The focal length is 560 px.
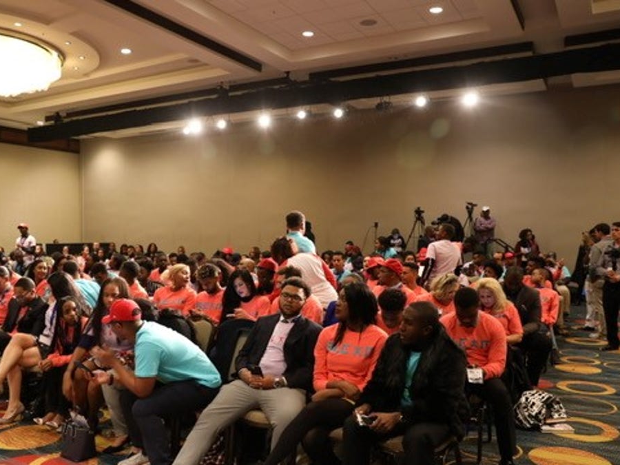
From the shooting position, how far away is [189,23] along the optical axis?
743cm

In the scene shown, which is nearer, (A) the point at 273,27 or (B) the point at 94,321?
(B) the point at 94,321

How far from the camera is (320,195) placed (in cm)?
1361

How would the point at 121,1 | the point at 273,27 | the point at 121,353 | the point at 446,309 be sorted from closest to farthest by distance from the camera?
the point at 121,353
the point at 446,309
the point at 121,1
the point at 273,27

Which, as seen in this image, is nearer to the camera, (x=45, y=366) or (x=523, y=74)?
(x=45, y=366)

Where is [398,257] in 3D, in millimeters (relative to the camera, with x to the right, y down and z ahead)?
(1226, 345, 7913)

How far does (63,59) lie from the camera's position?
31.8 ft

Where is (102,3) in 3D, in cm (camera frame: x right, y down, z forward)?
(-245, -270, 650)

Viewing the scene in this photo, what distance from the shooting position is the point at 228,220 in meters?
14.8

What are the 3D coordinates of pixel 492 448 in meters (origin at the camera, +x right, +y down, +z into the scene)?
(1.19, 1.41, 3.74)

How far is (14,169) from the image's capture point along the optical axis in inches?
589

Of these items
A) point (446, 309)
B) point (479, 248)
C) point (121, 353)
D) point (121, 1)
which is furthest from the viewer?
point (479, 248)

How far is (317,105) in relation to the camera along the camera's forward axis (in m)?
10.8

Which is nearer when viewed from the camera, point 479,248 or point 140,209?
point 479,248

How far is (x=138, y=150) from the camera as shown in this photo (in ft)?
52.3

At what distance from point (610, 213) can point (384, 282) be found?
27.6ft

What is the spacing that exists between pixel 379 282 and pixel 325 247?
30.0 feet

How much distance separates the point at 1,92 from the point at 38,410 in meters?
6.28

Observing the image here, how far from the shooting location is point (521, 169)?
1160 cm

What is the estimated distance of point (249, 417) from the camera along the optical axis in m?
3.16

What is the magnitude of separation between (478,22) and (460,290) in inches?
228

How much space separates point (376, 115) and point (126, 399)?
1038 cm

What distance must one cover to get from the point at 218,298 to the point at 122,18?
422cm
